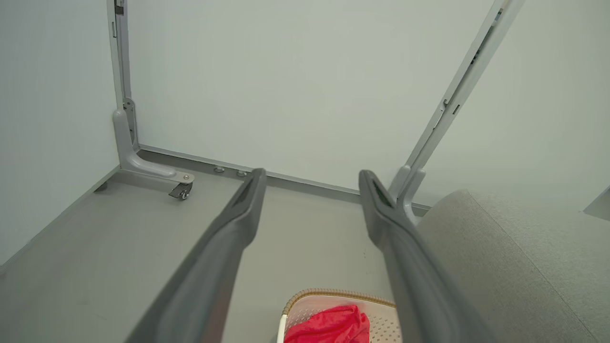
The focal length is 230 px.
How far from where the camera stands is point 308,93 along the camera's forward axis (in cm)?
72.5

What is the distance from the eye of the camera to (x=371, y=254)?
30.38 inches

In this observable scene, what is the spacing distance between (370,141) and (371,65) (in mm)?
254

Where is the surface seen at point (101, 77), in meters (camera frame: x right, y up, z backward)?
(-0.476, 0.202, -0.524)

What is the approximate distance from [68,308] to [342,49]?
34.59 inches

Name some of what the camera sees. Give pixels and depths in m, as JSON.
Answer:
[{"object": "basket", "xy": [333, 297], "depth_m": 0.466}]

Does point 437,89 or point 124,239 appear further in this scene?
point 437,89

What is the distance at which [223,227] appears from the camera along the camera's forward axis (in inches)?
3.08

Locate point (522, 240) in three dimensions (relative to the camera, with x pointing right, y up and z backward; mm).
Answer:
(452, -159, -471)

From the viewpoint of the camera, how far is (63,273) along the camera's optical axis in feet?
1.585

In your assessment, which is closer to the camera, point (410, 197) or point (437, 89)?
point (437, 89)

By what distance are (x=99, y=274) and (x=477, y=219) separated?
2.913 ft

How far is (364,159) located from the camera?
2.817 ft

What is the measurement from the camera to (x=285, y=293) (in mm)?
590

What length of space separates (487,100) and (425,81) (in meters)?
0.236

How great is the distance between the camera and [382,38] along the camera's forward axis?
0.652 metres

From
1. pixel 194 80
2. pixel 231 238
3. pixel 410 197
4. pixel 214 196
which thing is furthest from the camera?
pixel 410 197

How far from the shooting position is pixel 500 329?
41.6 centimetres
